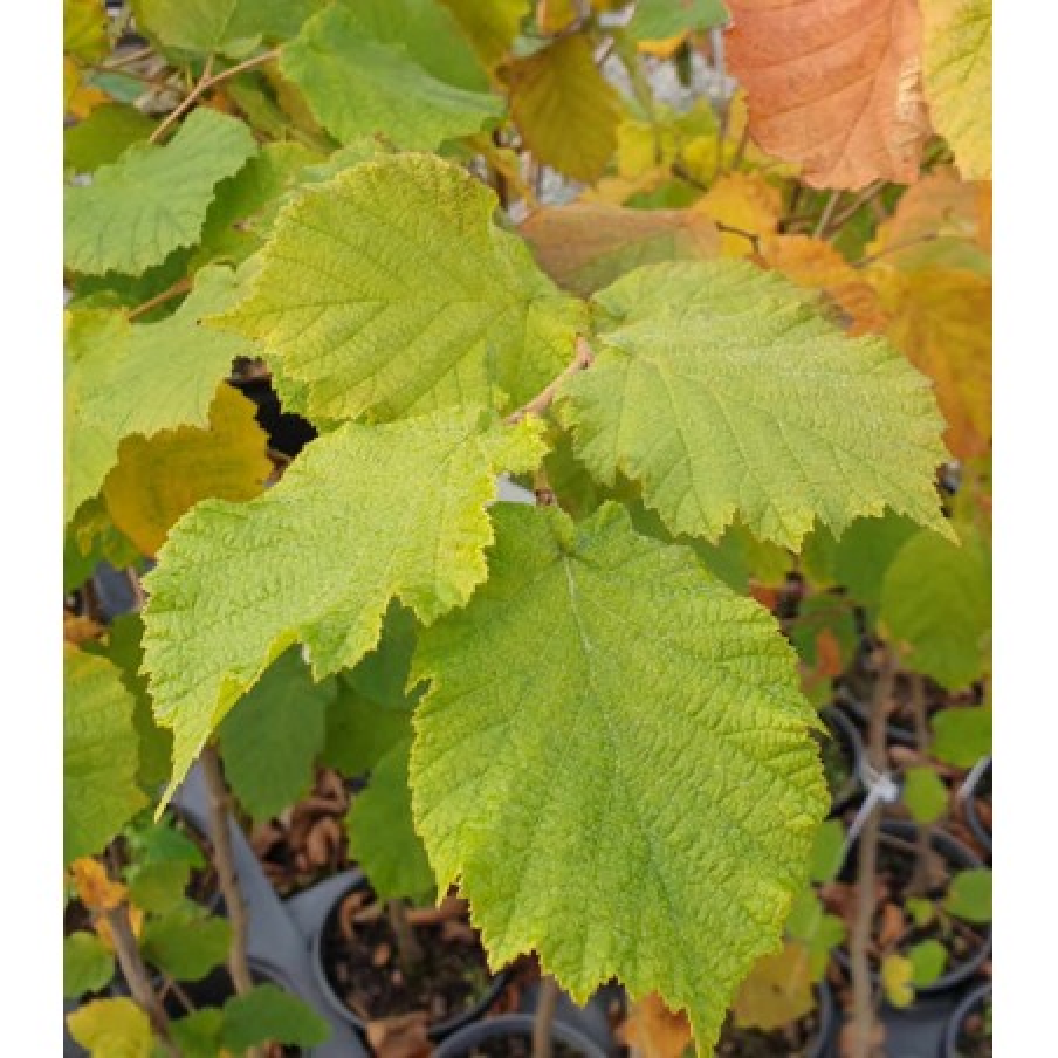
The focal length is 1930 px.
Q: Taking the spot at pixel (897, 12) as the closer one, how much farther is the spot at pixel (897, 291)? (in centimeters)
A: 9.6 centimetres.
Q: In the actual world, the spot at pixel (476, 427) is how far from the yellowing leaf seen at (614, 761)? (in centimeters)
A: 8.9 centimetres.
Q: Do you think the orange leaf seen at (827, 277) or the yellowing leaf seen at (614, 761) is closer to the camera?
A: The yellowing leaf.
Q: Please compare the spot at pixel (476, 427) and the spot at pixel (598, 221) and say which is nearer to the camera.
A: The spot at pixel (476, 427).
